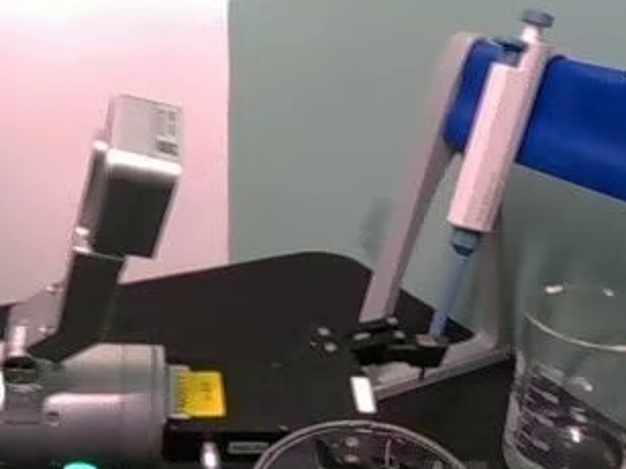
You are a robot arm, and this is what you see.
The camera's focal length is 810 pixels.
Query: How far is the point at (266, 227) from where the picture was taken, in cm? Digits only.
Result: 106.5
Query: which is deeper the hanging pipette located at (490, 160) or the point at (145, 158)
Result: hanging pipette located at (490, 160)
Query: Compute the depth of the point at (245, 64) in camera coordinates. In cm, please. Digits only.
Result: 103.8
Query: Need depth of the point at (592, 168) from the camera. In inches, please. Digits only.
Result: 18.1
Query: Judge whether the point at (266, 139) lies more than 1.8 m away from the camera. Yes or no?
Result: No.
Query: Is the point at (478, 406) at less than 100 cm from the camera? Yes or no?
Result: Yes.
